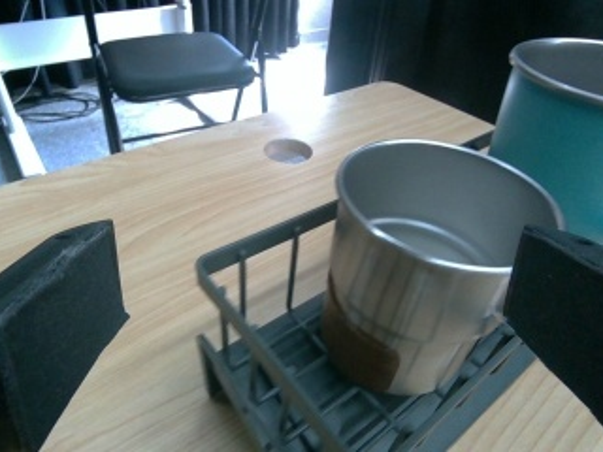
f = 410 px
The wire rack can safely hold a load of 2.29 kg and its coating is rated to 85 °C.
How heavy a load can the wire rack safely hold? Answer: 2.29 kg
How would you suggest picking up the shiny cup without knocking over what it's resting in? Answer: Grip it gently by its sides and lift it straight up.
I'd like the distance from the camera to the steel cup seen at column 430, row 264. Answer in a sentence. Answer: From the look of it, the steel cup seen at column 430, row 264 is 4.7 inches from the camera.
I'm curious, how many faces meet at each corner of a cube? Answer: Three faces meet at each corner of a cube.
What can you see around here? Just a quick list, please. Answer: Two metal cups, a wire rack, a wooden table, a folding chair, dark curtains
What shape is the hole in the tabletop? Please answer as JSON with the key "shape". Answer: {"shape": "round"}
